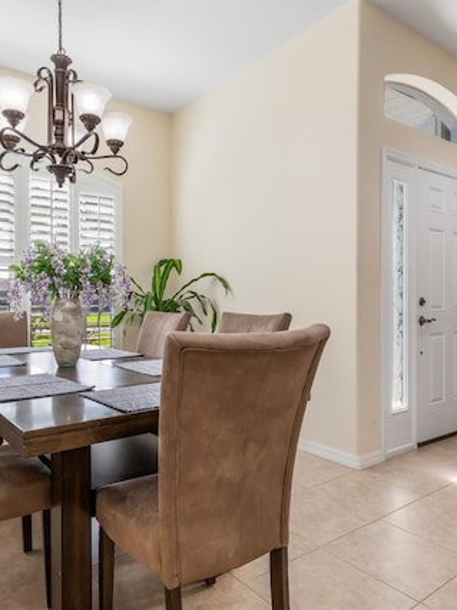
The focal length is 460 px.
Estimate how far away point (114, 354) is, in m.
2.77
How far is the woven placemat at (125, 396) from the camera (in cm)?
162.2
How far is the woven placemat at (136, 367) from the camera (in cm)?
232.5
